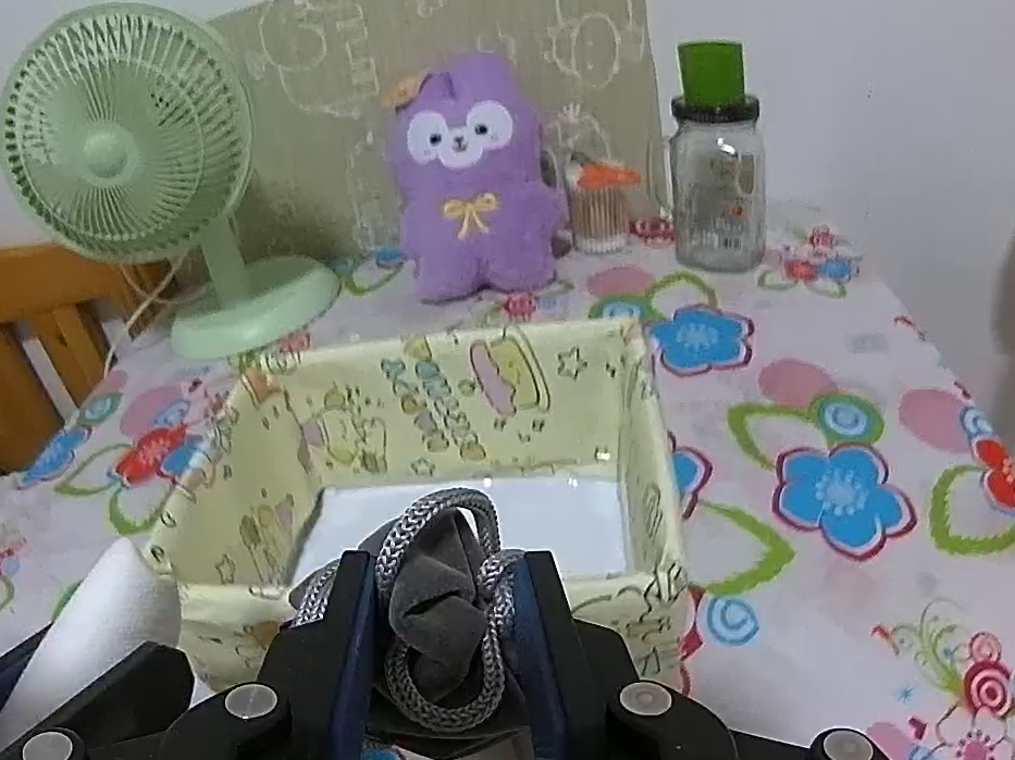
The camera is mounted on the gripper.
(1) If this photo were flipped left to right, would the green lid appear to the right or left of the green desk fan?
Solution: left
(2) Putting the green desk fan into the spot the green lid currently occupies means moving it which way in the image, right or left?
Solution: right
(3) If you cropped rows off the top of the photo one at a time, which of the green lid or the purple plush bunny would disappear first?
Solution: the green lid
